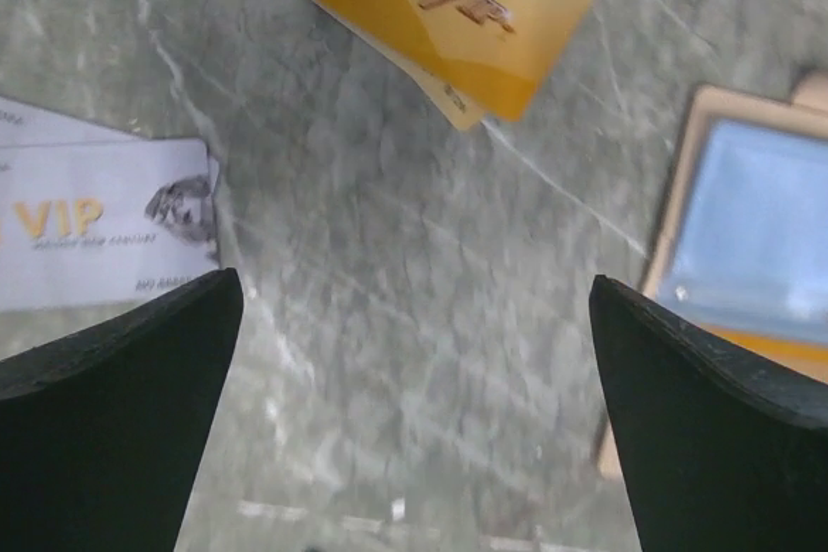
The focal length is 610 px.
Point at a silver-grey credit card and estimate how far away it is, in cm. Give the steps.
Position in the image: (75, 225)
Endpoints: (67, 146), (78, 304)
Size in the image = √((78 - 67)² + (304 - 146)²) = 158 px
True size ≈ 5.4 cm
Distance = focal length · true size / size in the image = 610 · 5.4 / 158 = 20.8 cm
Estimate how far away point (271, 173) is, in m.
0.211
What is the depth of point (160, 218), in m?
0.206
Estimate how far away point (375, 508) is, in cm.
24.1
